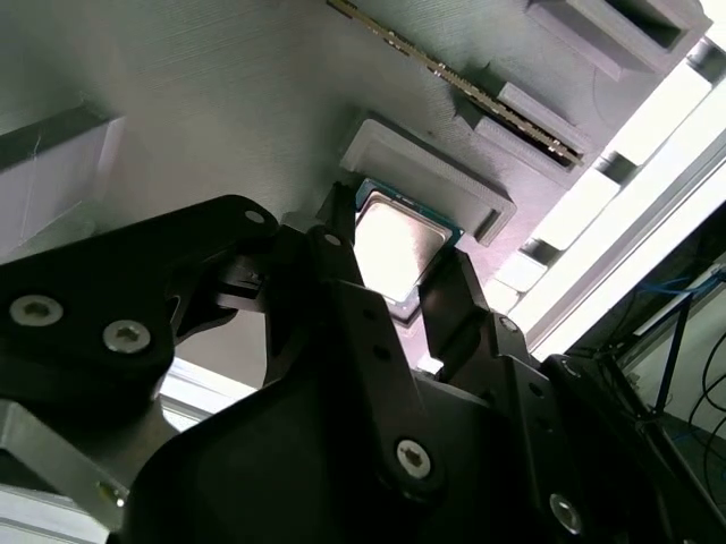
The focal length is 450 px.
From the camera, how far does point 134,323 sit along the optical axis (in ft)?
0.23

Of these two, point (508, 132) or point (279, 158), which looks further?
point (279, 158)

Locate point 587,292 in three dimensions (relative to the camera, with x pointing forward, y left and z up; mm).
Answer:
(188, -95, -10)

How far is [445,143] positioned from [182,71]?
86mm

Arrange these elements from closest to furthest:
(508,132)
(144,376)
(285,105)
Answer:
(144,376) < (508,132) < (285,105)

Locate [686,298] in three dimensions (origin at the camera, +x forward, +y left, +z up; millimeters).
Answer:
(914, -669, -63)

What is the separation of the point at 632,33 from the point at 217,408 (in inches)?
8.87

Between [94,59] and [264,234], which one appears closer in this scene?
[264,234]

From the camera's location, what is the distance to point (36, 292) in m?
0.07

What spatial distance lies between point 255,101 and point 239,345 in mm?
104

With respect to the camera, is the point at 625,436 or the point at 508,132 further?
the point at 508,132

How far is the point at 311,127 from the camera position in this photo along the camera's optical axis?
0.15 metres

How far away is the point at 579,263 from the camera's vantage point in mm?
181

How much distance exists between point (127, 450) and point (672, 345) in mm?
1193

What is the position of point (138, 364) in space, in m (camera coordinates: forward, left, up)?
(0.065, 0.033, -0.014)

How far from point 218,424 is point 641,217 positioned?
0.17 meters

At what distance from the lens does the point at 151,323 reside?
0.237ft

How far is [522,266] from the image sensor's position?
0.18 metres

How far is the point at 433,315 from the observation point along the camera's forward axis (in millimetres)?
153

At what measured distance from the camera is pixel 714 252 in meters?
1.03

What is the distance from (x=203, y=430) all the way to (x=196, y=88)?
0.375 ft

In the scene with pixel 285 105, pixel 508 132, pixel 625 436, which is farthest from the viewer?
pixel 285 105

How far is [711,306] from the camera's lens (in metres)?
1.06
